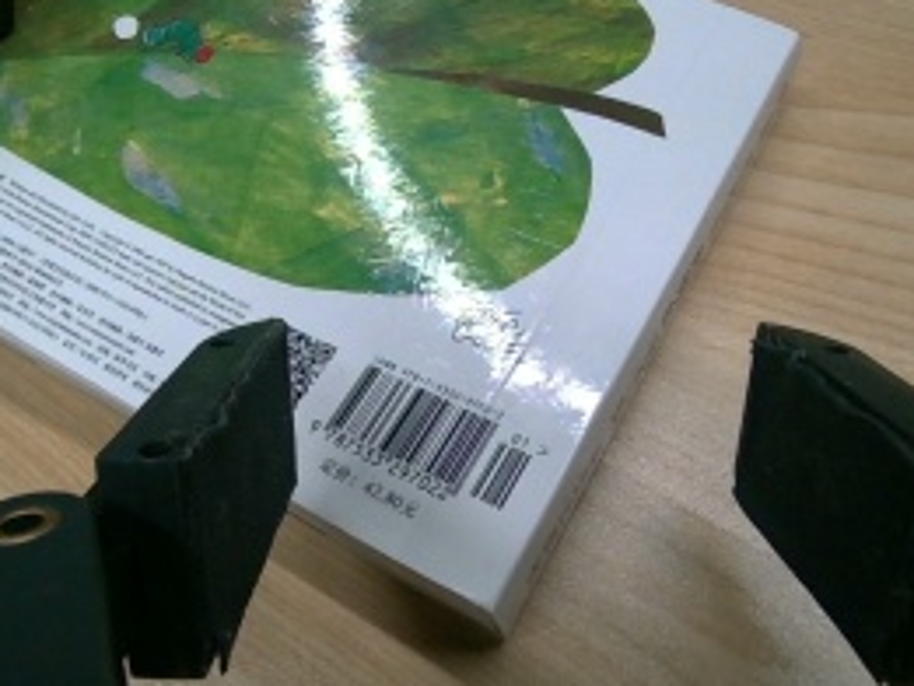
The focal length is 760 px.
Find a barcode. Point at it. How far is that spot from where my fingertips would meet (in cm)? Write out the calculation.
Where the fingertips would meet: pixel (514, 394), depth: about 11.2 cm
Barcode: pixel (397, 418), depth: about 11.7 cm
Ahead = object depth - fingertip depth = 11.7 - 11.2 = 0.5 cm
Right of the fingertips: about -1.7 cm
Down from the fingertips: about 0.4 cm
Straight-line distance = sqrt(ahead^2 + right^2 + down^2) = sqrt(0.5^2 + (-1.7)^2 + 0.4^2) = 1.8 cm
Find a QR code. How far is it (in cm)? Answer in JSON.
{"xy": [313, 351], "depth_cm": 11.7}
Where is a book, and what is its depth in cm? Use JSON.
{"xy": [379, 134], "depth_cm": 14.4}
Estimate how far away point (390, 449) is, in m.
0.114
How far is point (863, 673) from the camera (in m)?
0.103
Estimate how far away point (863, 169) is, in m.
0.151
